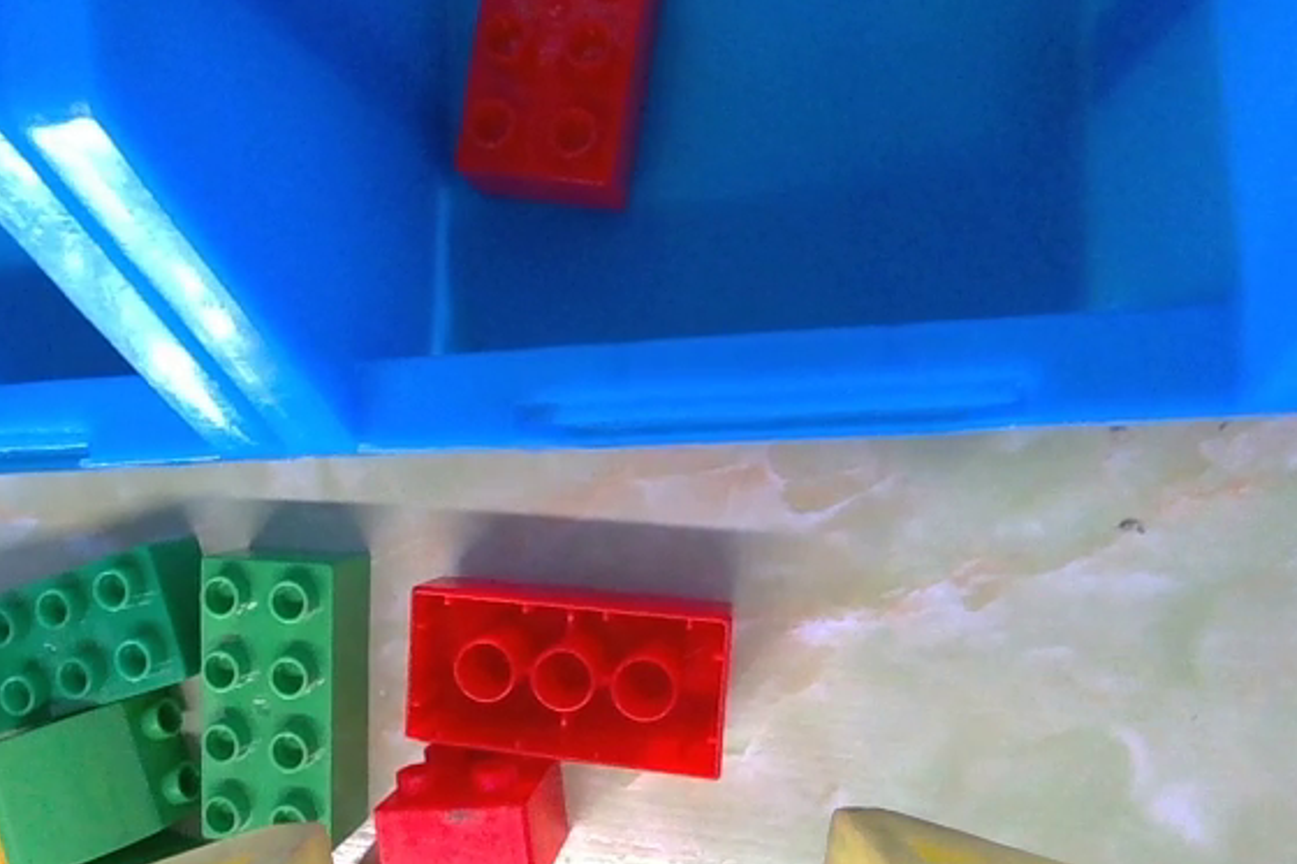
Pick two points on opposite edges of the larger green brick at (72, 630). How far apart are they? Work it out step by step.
Real span ~ 3.0 cm
Endpoints: (55, 574), (94, 703)
Span in the image = sqrt((94 - 55)**2 + (703 - 574)**2) = 135 px
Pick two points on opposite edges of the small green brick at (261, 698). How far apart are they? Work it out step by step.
Real span ~ 3.5 cm
Endpoints: (204, 698), (367, 698)
Span in the image = 367 - 204 = 163 px
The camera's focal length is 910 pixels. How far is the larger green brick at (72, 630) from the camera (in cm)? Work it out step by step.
Depth = focal length * real span / span in the image = 910 * 3.0 / 135 = 20.2 cm
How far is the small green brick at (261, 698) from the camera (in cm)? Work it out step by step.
Depth = focal length * real span / span in the image = 910 * 3.5 / 163 = 19.5 cm
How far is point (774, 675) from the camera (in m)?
0.190
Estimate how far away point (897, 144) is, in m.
0.176
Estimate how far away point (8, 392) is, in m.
0.162
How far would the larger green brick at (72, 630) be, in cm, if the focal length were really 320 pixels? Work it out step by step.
Depth = focal length * real span / span in the image = 320 * 3.0 / 135 = 7.1 cm
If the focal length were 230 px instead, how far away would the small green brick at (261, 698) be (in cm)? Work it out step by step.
Depth = focal length * real span / span in the image = 230 * 3.5 / 163 = 4.9 cm
